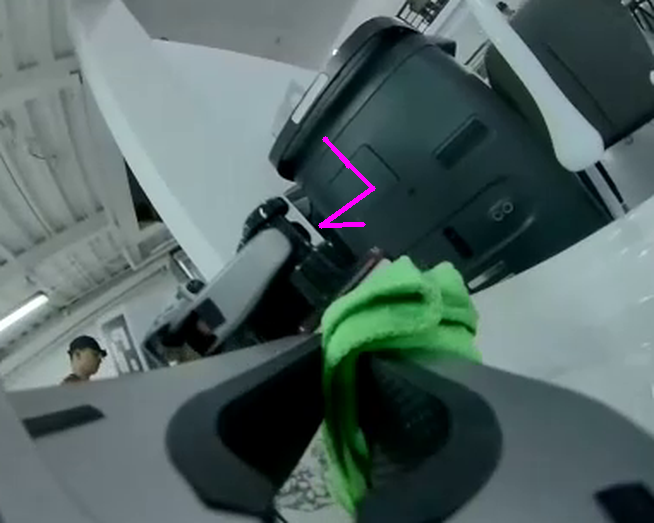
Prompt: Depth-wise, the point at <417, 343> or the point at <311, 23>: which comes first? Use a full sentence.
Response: Looking at the point at <417, 343> and the point at <311, 23>, what sits nearer the lens is the point at <417, 343>.

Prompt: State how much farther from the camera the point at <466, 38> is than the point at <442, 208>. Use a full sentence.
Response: The distance from the camera to the point at <466, 38> exceeds that to the point at <442, 208> by 268.3 cm.

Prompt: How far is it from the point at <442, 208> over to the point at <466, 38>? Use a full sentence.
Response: As the crow flies, the point at <442, 208> to the point at <466, 38> is 517.8 cm.

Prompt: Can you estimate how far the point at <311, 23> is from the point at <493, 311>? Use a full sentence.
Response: The vector from the point at <493, 311> to the point at <311, 23> has a length of 589.2 cm.

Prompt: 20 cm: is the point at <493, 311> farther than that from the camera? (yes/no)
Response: Yes

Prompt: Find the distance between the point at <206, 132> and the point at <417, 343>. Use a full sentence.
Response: The point at <417, 343> lies at a distance from the point at <206, 132> of about 71.0 cm.

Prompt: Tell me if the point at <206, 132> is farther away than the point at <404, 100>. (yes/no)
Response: Yes

